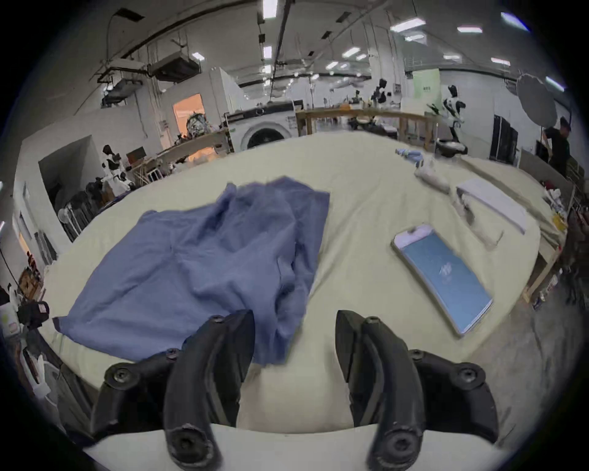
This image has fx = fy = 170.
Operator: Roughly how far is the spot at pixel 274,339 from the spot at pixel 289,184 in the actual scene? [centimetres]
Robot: 30.7 centimetres.
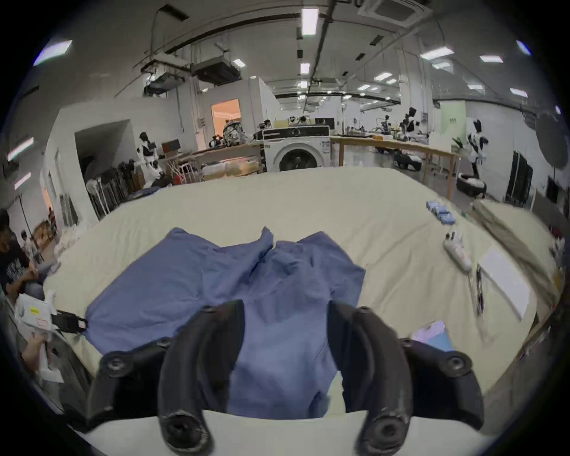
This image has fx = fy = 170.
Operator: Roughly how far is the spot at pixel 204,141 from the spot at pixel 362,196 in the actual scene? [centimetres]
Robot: 673.0 centimetres.
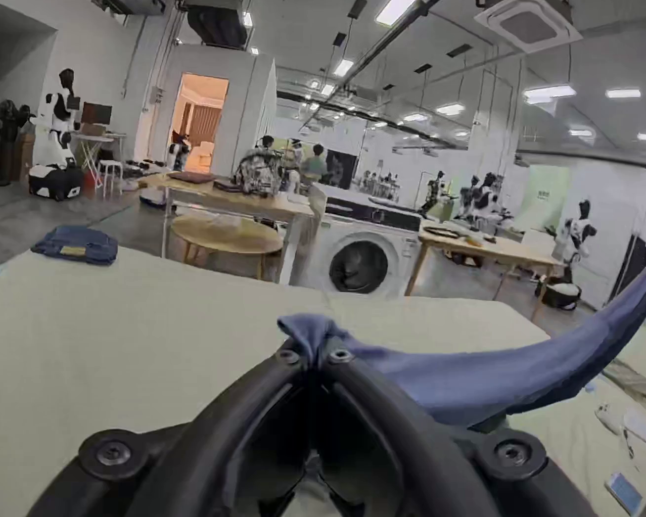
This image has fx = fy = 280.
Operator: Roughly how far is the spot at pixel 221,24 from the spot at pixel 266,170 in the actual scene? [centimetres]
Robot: 462.5 centimetres.
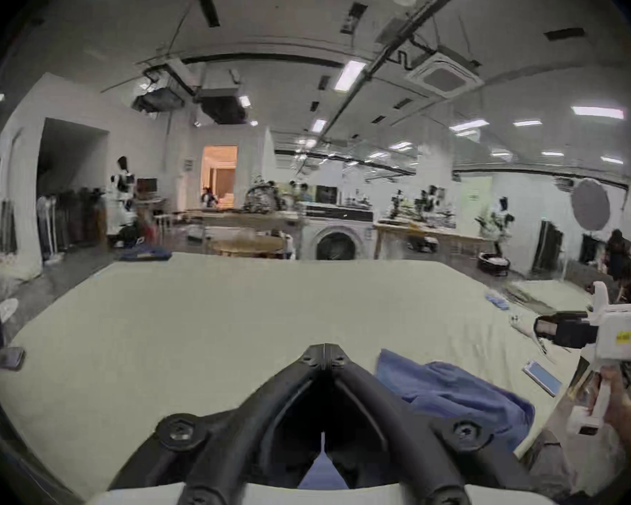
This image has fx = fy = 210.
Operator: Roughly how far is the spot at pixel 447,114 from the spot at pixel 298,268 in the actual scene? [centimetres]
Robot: 831.4 centimetres.
